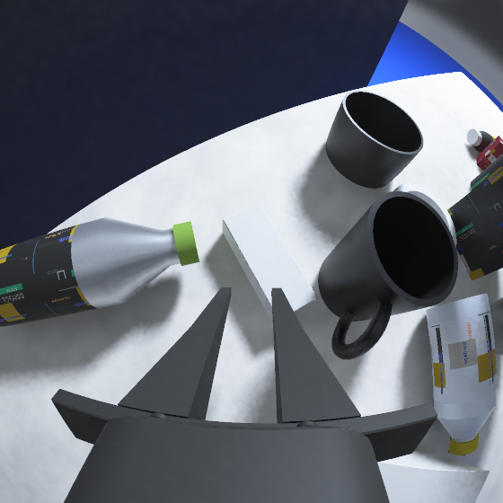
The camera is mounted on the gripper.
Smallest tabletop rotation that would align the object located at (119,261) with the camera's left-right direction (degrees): 16
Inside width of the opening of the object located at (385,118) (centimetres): 9.0
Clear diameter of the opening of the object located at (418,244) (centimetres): 6.7
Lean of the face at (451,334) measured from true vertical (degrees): 23
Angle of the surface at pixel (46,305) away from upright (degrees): 28
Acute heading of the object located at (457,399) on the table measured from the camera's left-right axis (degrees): 87
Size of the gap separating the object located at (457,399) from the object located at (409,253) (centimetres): 3.7
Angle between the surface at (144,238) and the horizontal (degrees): 26
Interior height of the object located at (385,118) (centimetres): 5.9
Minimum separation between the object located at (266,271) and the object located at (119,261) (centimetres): 2.5
